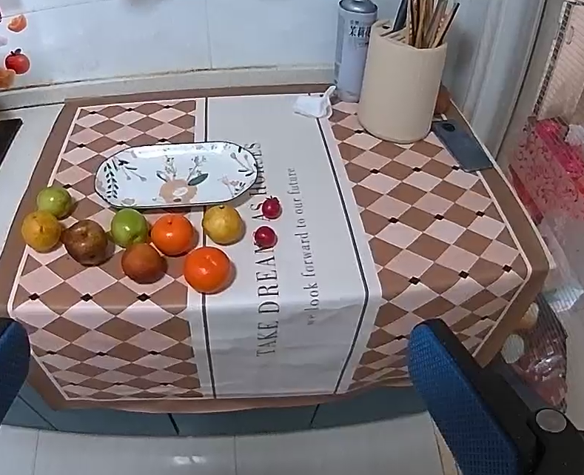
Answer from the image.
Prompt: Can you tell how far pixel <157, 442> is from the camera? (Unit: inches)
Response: Looks like 46.2 in.

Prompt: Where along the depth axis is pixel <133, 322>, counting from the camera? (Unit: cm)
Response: It's about 60.7 cm away.

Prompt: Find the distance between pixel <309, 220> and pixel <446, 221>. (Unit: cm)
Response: My estimate is 23.3 cm.

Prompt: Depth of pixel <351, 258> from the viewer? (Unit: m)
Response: Pixel <351, 258> sits about 0.677 m away.

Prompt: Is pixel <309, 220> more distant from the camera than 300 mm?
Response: yes

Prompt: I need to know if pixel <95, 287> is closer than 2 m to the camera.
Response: yes

